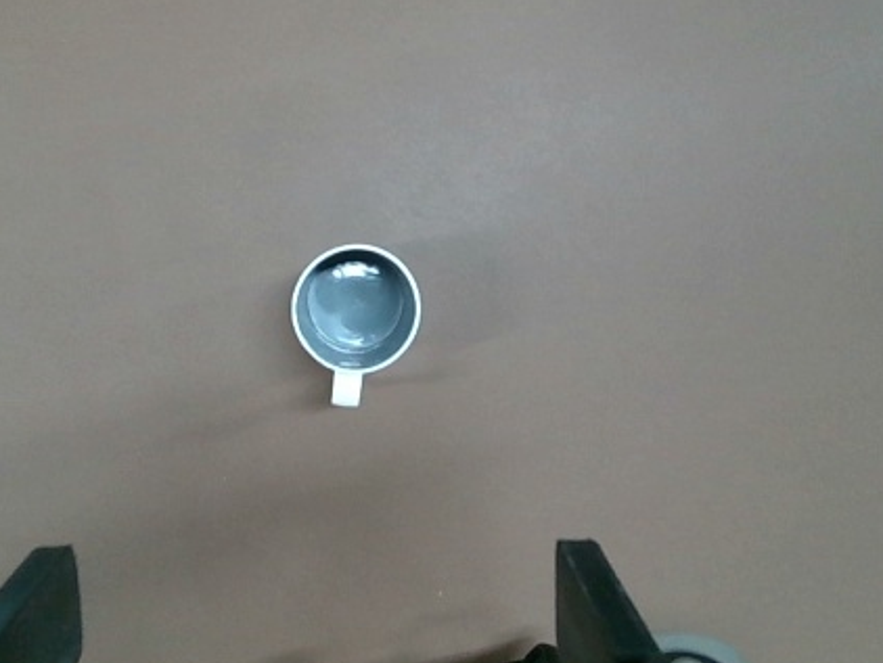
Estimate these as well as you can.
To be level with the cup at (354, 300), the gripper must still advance 0.416 m.
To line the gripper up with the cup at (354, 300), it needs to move 0.003 m right.
